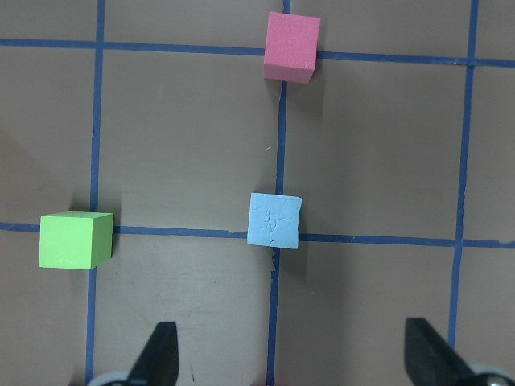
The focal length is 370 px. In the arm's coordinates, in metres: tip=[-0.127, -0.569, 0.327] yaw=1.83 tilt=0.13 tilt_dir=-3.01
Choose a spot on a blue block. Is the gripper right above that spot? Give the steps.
Blue block: at (274, 213)
Going straight down, the gripper lands at: (268, 248)
Error right in the picture ~ 0.008 m
Error up in the picture ~ 0.040 m
Picture right, in the arm's axes = (cos(yaw), sin(yaw)) = (cos(1.83), sin(1.83)) = (-0.256, 0.967)
Picture up, in the arm's axes = (-sin(yaw), cos(yaw)) = (-0.967, -0.256)
Move = error right * picture right + error up * picture up = 0.008 * (-0.256, 0.967) + 0.040 * (-0.967, -0.256) = (-0.041, -0.003) m
New position = tip + move = (-0.127, -0.569) + (-0.041, -0.003) = (-0.168, -0.572) m
Length of the move = sqrt((-0.041)**2 + (-0.003)**2) = 0.041 m
Lined up (within 0.02 m)? 0.041 >= 0.02, so no
